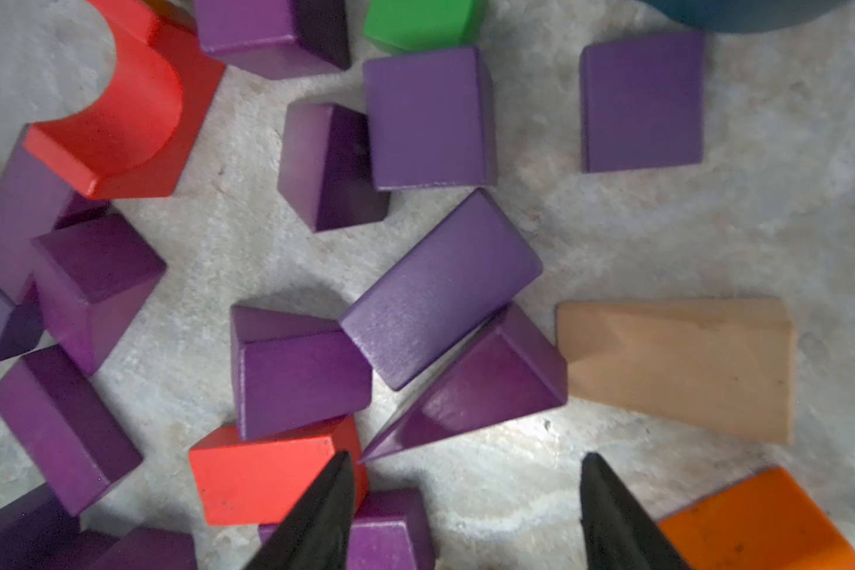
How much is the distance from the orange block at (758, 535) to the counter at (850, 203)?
88 mm
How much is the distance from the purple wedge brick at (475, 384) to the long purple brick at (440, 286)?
28 mm
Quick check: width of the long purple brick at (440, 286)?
28 mm
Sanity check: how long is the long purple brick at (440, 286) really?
59 mm
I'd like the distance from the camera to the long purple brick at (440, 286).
115 mm
